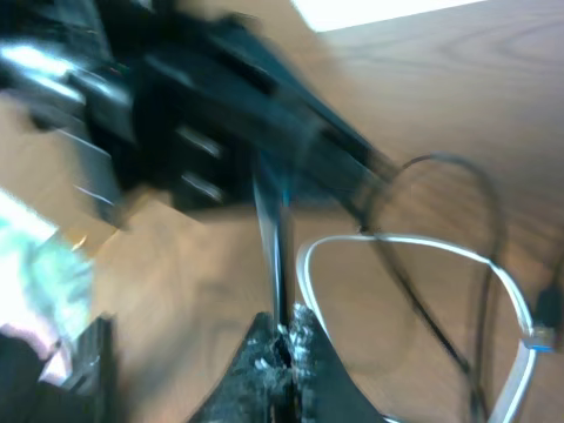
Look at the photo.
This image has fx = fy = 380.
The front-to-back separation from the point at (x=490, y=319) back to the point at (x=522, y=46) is 163 mm.
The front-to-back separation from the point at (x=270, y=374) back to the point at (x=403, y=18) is 612 mm.
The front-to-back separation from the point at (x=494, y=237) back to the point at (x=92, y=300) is 441 mm.
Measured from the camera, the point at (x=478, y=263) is 283 mm away.
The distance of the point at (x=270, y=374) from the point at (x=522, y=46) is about 486 mm.
